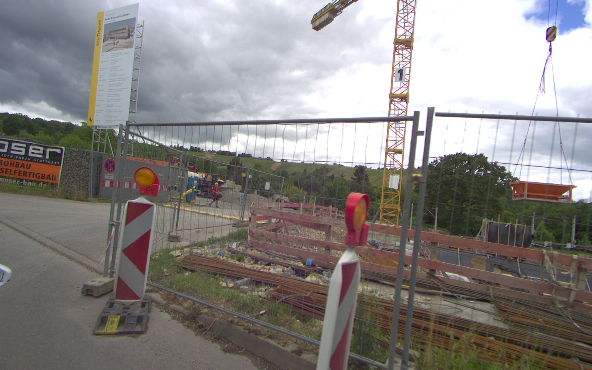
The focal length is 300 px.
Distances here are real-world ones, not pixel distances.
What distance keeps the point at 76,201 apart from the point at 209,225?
593 centimetres

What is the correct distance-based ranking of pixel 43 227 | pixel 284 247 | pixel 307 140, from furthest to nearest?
pixel 284 247 → pixel 43 227 → pixel 307 140

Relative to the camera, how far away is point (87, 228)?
23.1 ft

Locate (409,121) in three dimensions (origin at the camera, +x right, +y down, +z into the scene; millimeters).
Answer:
(799, -496, 2171)

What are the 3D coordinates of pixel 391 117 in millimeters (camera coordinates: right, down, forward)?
(680, -525, 2202)

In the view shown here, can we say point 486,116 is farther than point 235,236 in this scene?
No

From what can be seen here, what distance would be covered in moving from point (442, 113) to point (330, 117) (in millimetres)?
793

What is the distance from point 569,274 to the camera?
15.5 feet

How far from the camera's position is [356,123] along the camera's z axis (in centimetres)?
231

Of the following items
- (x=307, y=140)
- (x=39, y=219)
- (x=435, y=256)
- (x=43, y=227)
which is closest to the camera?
(x=307, y=140)

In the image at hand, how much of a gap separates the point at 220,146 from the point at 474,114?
2129mm

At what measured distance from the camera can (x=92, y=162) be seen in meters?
12.1

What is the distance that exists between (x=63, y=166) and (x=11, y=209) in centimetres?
465

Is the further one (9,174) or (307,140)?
(9,174)

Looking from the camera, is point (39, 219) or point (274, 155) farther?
point (39, 219)

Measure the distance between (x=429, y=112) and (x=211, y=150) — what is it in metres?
1.95

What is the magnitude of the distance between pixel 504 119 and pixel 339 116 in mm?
1063

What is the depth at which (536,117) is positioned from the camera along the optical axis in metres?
1.83

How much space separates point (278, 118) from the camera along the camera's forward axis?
256 centimetres

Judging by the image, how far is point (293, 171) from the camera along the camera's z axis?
2.62m

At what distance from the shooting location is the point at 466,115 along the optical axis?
6.54ft

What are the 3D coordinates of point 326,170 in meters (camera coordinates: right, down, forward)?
(0.24, -0.18, 2.50)

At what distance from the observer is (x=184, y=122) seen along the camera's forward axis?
3.25 meters
